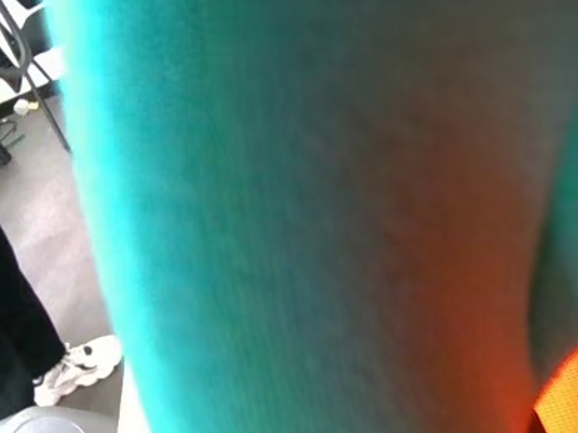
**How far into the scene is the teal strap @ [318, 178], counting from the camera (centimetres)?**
5.0 cm.

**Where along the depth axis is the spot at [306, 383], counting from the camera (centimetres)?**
5.2 cm.

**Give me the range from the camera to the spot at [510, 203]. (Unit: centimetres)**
5.4 cm.

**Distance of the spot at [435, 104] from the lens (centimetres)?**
5.0 cm.

